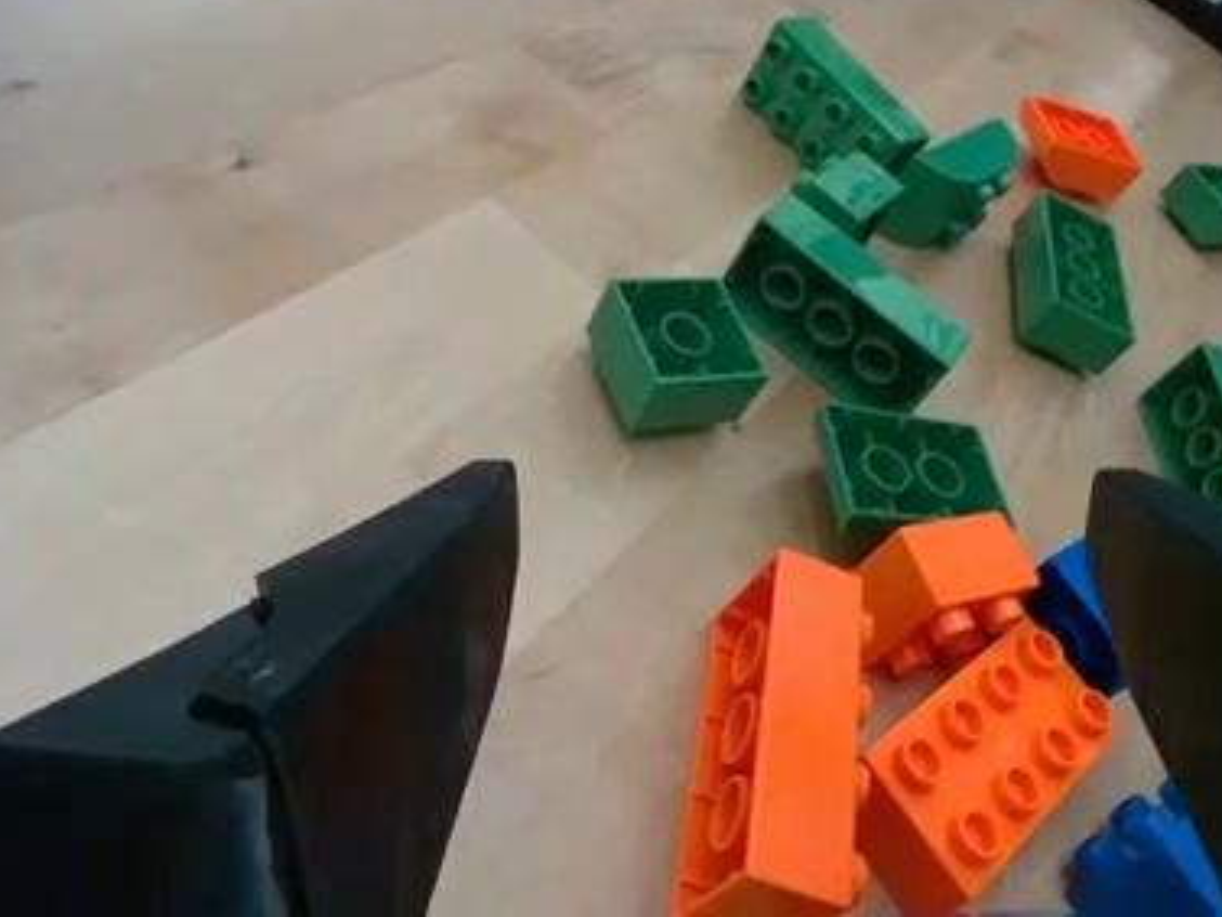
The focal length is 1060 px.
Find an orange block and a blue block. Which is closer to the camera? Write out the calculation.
Orange block: pixel (979, 759), depth ≈ 21.4 cm
Blue block: pixel (1067, 609), depth ≈ 24.6 cm
Compare the depths: 21.4 < 24.6
Closer to the camera: orange block
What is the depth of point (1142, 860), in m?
0.21
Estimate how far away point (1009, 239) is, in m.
0.40
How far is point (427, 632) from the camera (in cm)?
8.0
